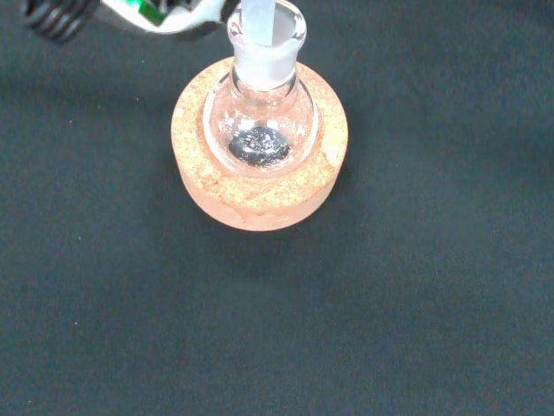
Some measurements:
the round-bottom flask depth value: 8.7 in
